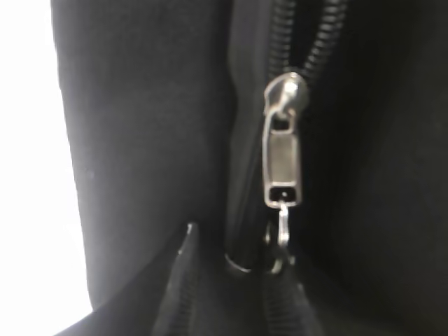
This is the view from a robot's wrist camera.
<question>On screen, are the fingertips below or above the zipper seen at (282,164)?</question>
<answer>below</answer>
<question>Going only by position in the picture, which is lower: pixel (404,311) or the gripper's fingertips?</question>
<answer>pixel (404,311)</answer>
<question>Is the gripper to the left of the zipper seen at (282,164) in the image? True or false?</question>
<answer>true</answer>
